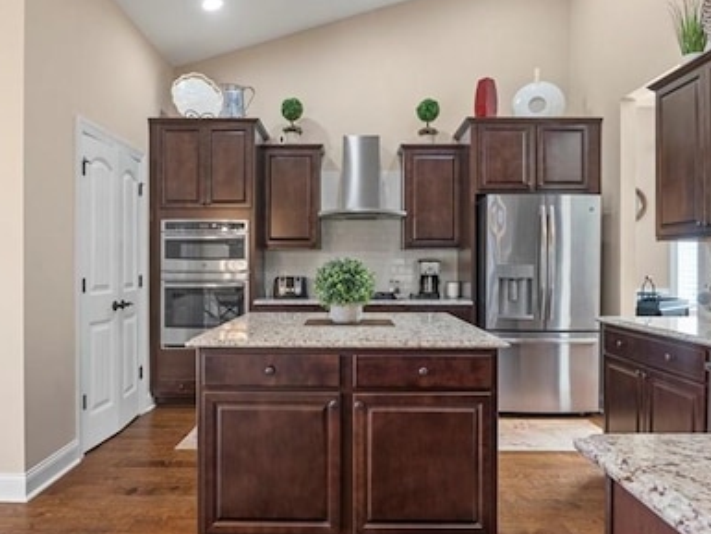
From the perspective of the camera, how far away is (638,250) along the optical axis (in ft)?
15.1

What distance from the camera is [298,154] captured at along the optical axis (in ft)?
16.7

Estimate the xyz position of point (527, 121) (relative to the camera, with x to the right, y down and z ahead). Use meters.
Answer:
(1.44, -1.23, 4.77)

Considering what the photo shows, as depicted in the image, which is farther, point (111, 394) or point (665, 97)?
point (111, 394)

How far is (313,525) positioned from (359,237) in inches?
133

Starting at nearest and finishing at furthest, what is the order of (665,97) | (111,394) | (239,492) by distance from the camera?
(239,492), (665,97), (111,394)

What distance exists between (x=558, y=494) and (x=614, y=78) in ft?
11.0

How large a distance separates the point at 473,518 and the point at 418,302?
269 cm

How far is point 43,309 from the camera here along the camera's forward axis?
3.13 metres

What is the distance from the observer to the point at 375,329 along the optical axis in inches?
106

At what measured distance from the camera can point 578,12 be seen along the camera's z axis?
530cm

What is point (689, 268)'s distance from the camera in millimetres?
4132

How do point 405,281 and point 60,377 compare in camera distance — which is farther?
point 405,281

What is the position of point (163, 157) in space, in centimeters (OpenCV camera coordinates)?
(-169, -96, 487)

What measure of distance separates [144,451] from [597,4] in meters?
5.11

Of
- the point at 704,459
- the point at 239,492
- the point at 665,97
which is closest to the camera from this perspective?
the point at 704,459

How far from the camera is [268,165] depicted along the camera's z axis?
510 cm

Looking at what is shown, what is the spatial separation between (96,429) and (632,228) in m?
4.31

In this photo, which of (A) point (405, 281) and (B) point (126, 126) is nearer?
(B) point (126, 126)

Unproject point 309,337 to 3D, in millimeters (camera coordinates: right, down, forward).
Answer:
(-208, 309, 2482)

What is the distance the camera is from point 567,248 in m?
4.62

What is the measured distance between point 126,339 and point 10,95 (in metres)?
2.10

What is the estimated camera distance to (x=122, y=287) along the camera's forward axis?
14.2 feet
